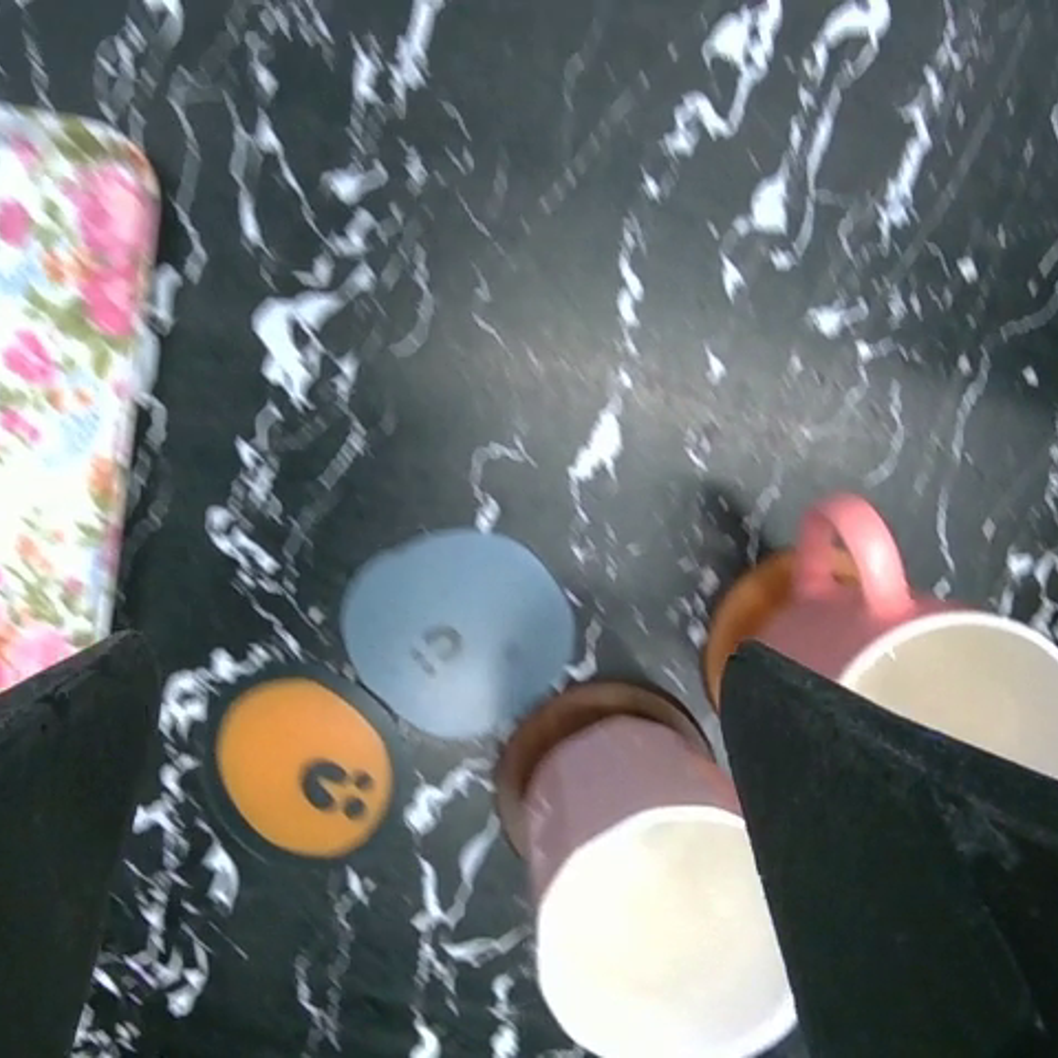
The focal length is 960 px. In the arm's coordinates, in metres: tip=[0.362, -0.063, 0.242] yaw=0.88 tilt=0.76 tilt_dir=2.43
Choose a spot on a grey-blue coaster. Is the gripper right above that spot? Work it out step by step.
Grey-blue coaster: at (452, 611)
Where the gripper would land: (437, 517)
Offset right in the picture ≈ 0.006 m
Offset up in the picture ≈ -0.037 m
Picture right, in the arm's axes = (cos(yaw), sin(yaw)) = (cos(0.88), sin(0.88)) = (0.637, 0.771)
Picture up, in the arm's axes = (-sin(yaw), cos(yaw)) = (-0.771, 0.637)
Move = offset right × picture right + offset up × picture up = 0.006 × (0.637, 0.771) + (-0.037) × (-0.771, 0.637) = (0.032, -0.019) m
New position = tip + move = (0.362, -0.063) + (0.032, -0.019) = (0.394, -0.082) m
Distance to move = √(0.032² + (-0.019)²) = 0.037 m
Lined up (within 0.02 m)? 0.037 ≥ 0.02, so no
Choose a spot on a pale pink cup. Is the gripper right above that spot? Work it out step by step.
Pale pink cup: at (940, 660)
Where the gripper would land: (437, 517)
Offset right in the picture ≈ 0.145 m
Offset up in the picture ≈ -0.032 m
Picture right, in the arm's axes = (cos(yaw), sin(yaw)) = (cos(0.88), sin(0.88)) = (0.637, 0.771)
Picture up, in the arm's axes = (-sin(yaw), cos(yaw)) = (-0.771, 0.637)
Move = offset right × picture right + offset up × picture up = 0.145 × (0.637, 0.771) + (-0.032) × (-0.771, 0.637) = (0.117, 0.091) m
New position = tip + move = (0.362, -0.063) + (0.117, 0.091) = (0.479, 0.028) m
Distance to move = √(0.117² + 0.091²) = 0.148 m
Lined up (within 0.02 m)? 0.148 ≥ 0.02, so no
